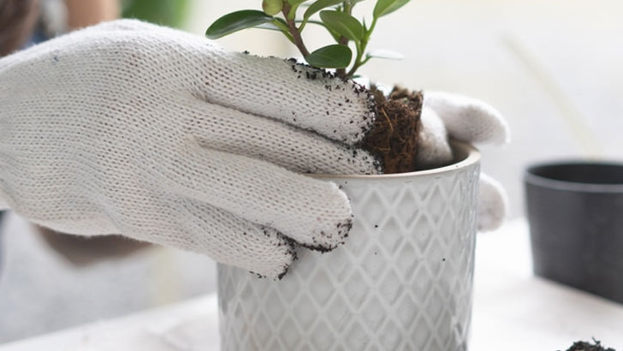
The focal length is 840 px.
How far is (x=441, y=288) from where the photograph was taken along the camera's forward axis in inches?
19.3

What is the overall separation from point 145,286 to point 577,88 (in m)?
2.39

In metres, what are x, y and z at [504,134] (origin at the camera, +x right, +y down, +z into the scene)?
(0.13, -0.03, 0.55)

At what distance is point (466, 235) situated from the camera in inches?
19.8

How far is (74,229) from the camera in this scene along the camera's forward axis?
1.66ft

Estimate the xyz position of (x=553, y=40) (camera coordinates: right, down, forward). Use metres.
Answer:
(1.26, -0.70, 4.35)

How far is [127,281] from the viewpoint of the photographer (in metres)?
2.38

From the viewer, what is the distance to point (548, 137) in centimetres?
334

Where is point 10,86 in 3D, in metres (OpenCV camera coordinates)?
(-0.18, -0.05, 0.50)

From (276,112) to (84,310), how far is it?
192 centimetres

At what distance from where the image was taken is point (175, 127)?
448 millimetres

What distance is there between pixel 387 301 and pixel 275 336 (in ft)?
0.22

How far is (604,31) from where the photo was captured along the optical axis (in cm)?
447

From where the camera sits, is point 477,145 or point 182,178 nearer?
point 182,178

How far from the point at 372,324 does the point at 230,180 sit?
0.38 ft

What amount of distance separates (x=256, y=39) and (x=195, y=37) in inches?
71.7

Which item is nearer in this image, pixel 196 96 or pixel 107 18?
pixel 196 96

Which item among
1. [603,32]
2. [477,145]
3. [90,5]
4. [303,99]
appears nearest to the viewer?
[303,99]

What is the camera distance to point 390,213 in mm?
456

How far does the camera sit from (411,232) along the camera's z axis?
0.46 metres

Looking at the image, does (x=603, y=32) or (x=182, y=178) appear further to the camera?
(x=603, y=32)

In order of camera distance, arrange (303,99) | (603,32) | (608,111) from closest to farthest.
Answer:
(303,99) → (608,111) → (603,32)

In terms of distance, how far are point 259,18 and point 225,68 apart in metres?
0.03
